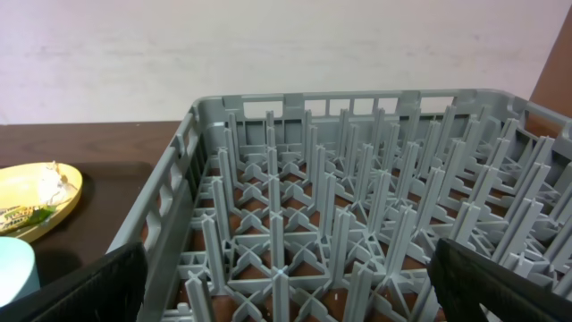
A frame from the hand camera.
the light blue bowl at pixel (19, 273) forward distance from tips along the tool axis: 10 centimetres.
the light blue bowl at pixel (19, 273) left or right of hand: Left.
